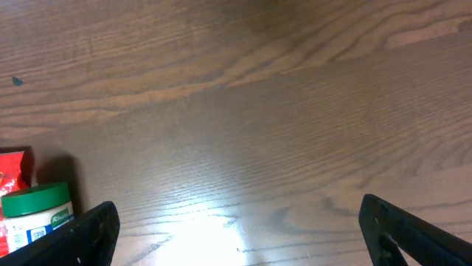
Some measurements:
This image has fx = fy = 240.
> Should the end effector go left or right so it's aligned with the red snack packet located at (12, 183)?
Left
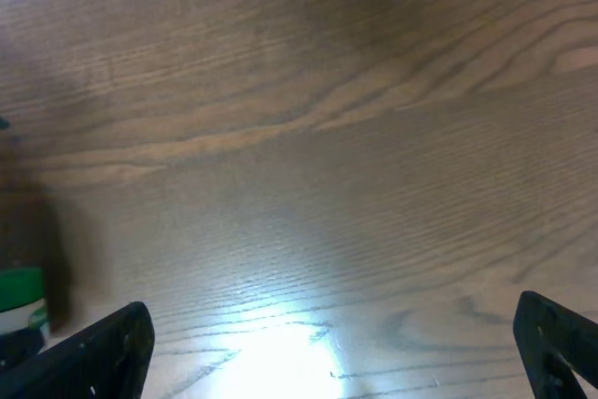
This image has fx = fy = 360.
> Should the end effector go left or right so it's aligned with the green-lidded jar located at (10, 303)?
Left
